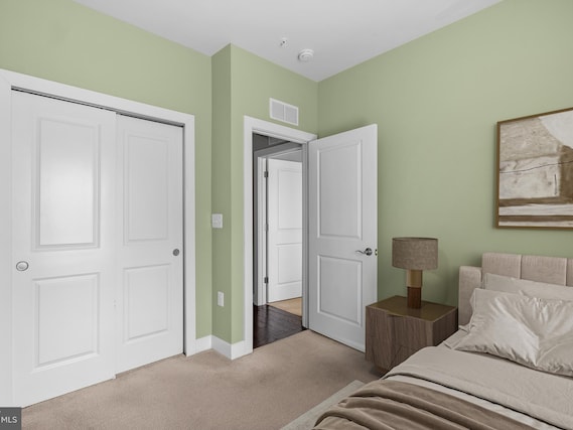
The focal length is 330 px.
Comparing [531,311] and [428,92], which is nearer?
[531,311]

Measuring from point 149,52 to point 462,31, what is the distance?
8.19 ft

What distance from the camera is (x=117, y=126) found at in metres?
2.52

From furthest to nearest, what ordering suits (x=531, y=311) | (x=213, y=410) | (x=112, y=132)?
(x=112, y=132), (x=213, y=410), (x=531, y=311)

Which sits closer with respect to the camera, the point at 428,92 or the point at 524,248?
the point at 524,248

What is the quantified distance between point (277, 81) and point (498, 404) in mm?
2986

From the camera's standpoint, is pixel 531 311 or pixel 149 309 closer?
pixel 531 311

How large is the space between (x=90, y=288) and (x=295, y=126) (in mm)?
2380

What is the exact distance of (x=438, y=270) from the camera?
2.70 meters

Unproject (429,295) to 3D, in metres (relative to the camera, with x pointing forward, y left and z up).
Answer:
(2.76, -1.19, -0.67)

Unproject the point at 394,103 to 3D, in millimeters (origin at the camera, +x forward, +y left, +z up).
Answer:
(2984, -970, 1011)

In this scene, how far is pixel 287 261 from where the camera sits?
15.6 ft

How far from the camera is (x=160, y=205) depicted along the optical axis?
276 centimetres

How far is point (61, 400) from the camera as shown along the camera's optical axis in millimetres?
2144

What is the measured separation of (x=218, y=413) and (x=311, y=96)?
3.09 metres

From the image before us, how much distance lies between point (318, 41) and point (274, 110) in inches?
28.1

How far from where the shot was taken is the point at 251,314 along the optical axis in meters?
3.00

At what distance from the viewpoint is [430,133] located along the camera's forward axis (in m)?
2.75

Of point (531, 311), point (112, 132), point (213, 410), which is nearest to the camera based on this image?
point (531, 311)

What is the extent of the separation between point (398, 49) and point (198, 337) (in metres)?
3.17

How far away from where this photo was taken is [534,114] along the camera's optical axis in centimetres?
223

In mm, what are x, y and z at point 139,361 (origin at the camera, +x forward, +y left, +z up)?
(2635, 1214, -1203)

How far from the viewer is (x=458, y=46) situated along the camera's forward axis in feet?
8.46
